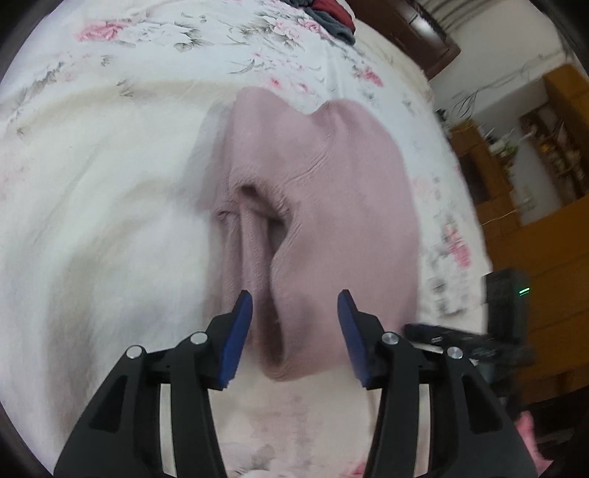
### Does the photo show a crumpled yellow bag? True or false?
false

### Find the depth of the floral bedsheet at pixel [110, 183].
around 117 mm

